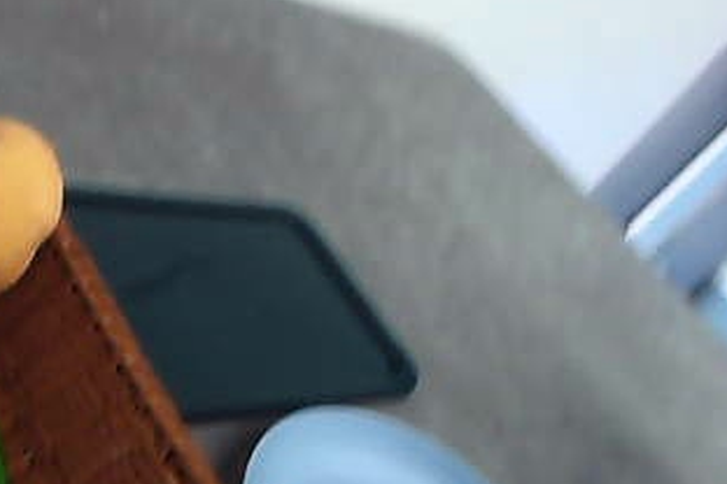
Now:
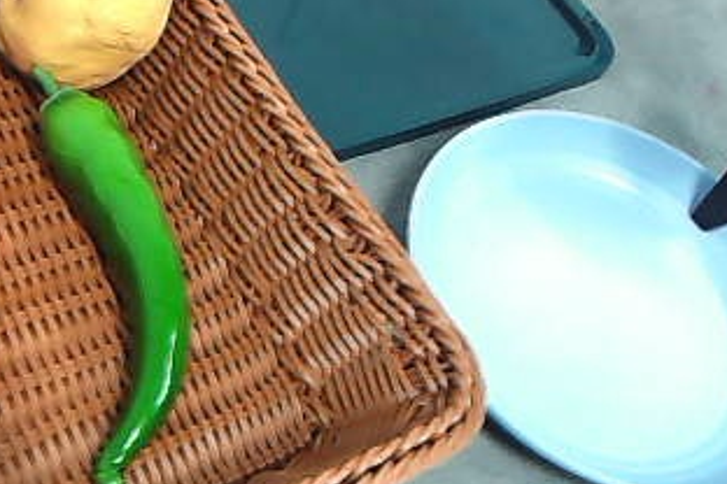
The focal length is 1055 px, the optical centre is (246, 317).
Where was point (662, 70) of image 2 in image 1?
[457, 404]
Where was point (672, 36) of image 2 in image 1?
[465, 376]
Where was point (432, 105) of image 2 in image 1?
[258, 394]
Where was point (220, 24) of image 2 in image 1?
[81, 274]
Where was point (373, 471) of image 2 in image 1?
out of view
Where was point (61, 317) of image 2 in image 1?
out of view
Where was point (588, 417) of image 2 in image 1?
out of view
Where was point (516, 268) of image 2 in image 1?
out of view
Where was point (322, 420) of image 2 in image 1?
out of view
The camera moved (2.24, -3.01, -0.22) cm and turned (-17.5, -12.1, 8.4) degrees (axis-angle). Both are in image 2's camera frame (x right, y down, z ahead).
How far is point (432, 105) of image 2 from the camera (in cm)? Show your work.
Same point in image 1: (258, 394)
Lens distortion: small
Corrected for the turn = (258, 394) rotated by (17.5, 12.1, -8.4) degrees = (476, 45)
Shift in y = 45 - 105 = -60 px
Pixels from centre = 45 - 317 = -272 px
Depth = (focal length * move down - pixels from centre * move ahead) / shift = (1055 * (-3.01) - (-272) * (-0.22)) / (-60) = (-3175.55 - 59.84) / (-60) = -3235.39 / (-60) = 53.9 cm
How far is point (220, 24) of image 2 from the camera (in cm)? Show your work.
Same point in image 1: (81, 274)
Lens distortion: small
Corrected for the turn = (81, 274) rotated by (17.5, 12.1, -8.4) degrees = (274, -51)
Shift in y = -51 - 24 = -75 px
Pixels from centre = -51 - 317 = -368 px
Depth = (focal length * move down - pixels from centre * move ahead) / shift = (1055 * (-3.01) - (-368) * (-0.22)) / (-75) = (-3175.55 - 80.96) / (-75) = -3256.51 / (-75) = 43.4 cm
